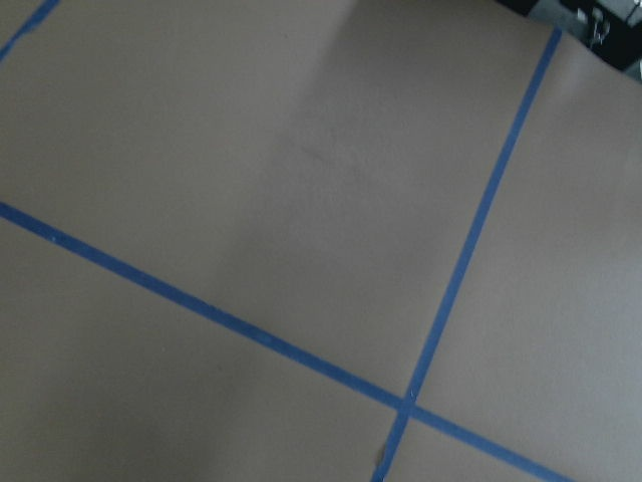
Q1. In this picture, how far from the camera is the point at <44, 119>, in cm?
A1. It's roughly 34.9 centimeters from the lens.

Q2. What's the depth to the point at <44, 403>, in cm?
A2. It's about 30.6 centimeters away.

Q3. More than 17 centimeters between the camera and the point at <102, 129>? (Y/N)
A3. Y.

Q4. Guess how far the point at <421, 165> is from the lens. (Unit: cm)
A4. Depth: 40.4 centimeters.

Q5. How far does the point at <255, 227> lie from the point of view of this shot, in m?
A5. Roughly 0.362 meters from the viewpoint.

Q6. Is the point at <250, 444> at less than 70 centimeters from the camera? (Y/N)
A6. Y.

